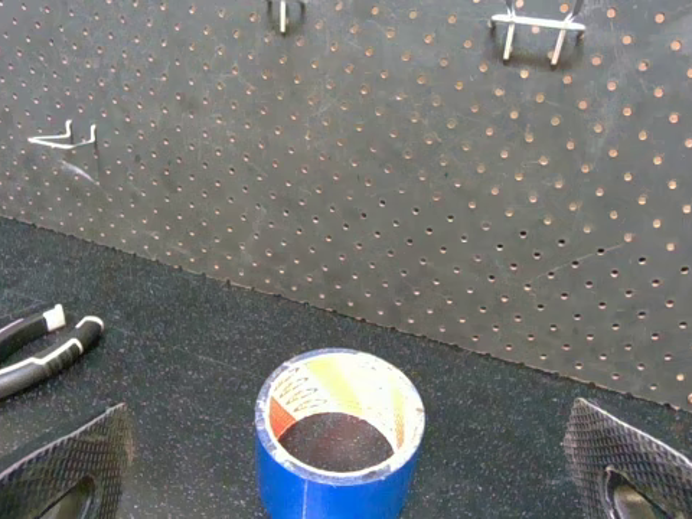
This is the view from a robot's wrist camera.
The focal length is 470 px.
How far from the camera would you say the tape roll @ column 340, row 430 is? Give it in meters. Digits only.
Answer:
0.297
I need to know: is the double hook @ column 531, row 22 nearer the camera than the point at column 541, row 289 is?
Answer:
yes
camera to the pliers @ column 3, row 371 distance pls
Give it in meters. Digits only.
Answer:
0.291
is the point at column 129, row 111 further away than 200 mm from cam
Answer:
yes
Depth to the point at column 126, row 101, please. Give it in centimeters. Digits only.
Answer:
40.4
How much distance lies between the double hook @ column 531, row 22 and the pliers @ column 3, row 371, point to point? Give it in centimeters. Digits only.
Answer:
38.7
